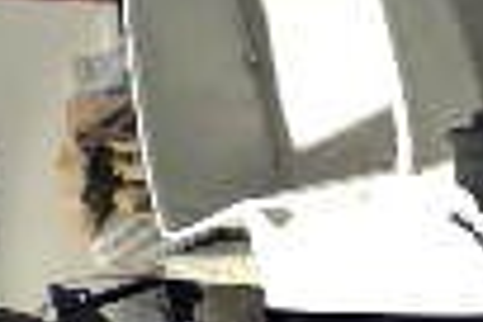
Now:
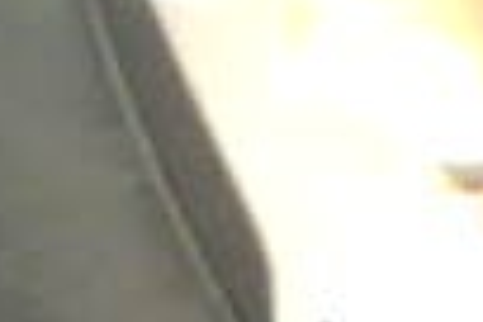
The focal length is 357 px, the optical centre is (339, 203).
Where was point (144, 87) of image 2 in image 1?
out of view
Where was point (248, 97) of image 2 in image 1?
out of view
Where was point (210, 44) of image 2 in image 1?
out of view
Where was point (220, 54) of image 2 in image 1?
out of view
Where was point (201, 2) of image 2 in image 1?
out of view
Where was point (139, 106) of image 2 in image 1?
out of view
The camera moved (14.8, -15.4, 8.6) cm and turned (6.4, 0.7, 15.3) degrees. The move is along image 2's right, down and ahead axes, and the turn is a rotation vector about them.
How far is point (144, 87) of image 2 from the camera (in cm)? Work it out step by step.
Match in image 1: out of view, so can't triangulate
Depth: about 20.0 cm
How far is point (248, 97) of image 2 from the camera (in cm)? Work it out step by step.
Match in image 1: out of view, so can't triangulate
Depth: about 15.7 cm
